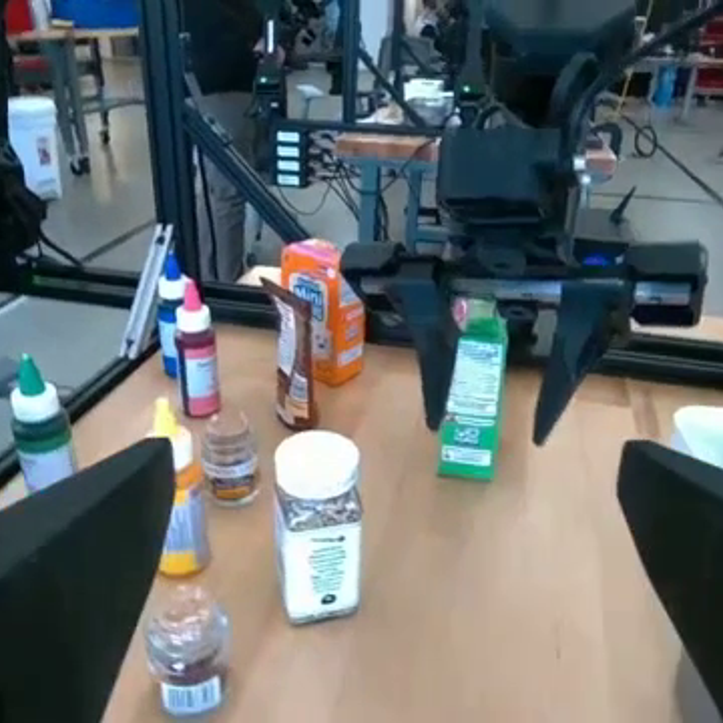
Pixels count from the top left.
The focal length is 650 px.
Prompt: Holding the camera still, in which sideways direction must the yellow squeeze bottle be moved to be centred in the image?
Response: right

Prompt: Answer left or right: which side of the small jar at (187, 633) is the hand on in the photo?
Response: right

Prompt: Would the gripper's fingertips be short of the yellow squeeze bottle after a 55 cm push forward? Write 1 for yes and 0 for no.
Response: 0

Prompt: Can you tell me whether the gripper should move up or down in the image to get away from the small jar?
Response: up

